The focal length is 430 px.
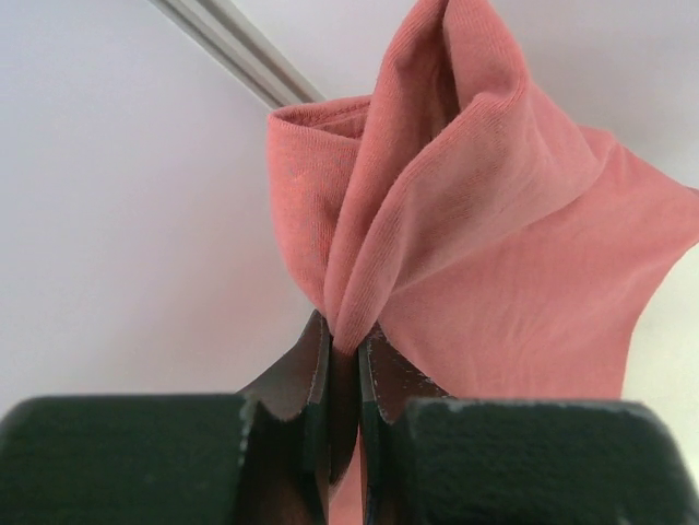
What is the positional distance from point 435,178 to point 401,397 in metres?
0.069

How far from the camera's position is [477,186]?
13.4 cm

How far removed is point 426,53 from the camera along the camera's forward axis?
0.117m

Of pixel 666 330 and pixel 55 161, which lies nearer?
pixel 55 161

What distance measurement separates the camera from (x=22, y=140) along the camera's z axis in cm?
25.9

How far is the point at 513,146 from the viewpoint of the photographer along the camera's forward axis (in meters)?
0.127

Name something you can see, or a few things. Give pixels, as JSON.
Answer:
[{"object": "dusty rose-red t-shirt", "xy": [481, 252]}]

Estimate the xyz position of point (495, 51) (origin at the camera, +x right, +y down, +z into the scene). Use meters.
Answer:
(0.040, -0.059, 0.113)

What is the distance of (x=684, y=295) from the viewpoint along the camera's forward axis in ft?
1.125

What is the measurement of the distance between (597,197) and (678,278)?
0.160 m

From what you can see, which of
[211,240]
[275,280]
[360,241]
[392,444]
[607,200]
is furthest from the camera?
[275,280]

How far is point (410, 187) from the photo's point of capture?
4.57 inches

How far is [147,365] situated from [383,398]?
0.328 m

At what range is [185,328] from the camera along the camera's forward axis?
372 millimetres

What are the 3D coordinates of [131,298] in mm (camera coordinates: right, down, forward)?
(-164, 20, 330)

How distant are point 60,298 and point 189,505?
0.319 meters

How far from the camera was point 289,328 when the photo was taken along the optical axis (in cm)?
47.5

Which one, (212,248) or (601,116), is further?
(212,248)
